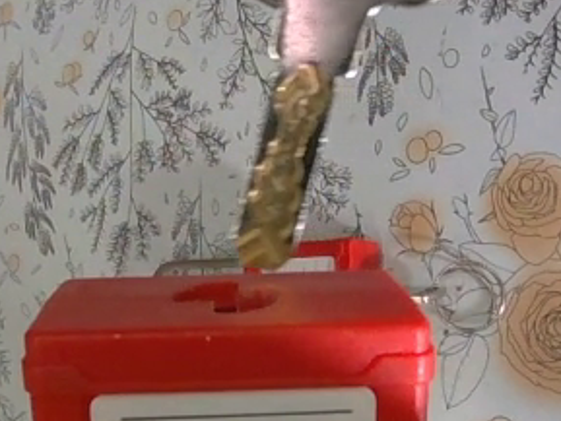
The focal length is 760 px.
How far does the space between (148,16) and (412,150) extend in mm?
145

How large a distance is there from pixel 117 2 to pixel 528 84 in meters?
0.196

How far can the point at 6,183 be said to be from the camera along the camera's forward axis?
38.7 cm

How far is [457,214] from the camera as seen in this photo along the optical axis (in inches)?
9.97

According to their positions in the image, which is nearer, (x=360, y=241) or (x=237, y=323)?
(x=237, y=323)

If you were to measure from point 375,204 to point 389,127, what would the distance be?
0.090 ft

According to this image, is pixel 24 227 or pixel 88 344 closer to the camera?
pixel 88 344

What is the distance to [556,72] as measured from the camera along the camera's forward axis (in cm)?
24.1

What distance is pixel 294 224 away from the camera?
0.083m

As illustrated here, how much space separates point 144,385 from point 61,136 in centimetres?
31.8

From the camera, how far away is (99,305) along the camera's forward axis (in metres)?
0.075

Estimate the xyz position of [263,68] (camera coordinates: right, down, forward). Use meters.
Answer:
(-0.007, -0.056, 0.303)

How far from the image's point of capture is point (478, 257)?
24.8cm

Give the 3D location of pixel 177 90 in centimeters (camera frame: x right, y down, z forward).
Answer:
(-4.5, -5.2, 32.7)

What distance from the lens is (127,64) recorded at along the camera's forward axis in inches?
13.62

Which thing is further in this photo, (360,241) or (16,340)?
(16,340)

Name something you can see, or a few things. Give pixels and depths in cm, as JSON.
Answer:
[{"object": "key", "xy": [280, 165], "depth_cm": 8.2}]

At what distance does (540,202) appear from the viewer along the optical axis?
23.9 cm
